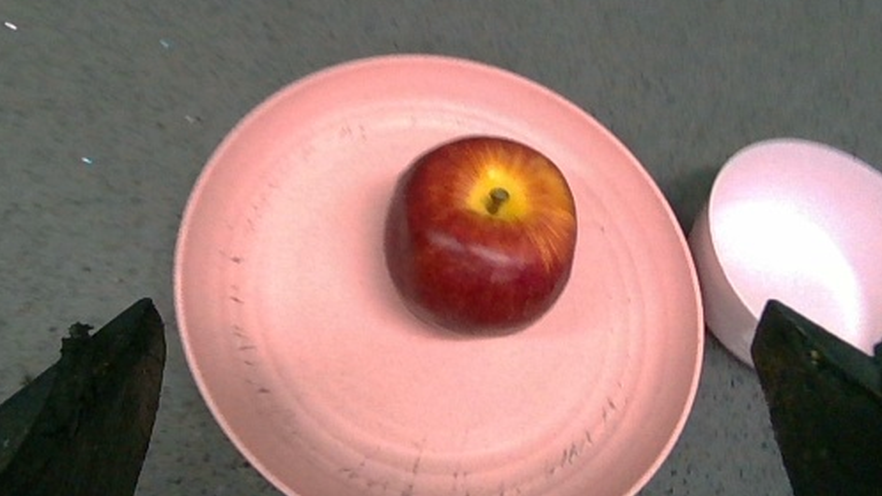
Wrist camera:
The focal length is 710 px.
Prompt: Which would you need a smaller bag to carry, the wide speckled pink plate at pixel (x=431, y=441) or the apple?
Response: the apple

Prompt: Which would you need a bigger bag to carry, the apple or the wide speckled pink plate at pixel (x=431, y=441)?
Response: the wide speckled pink plate

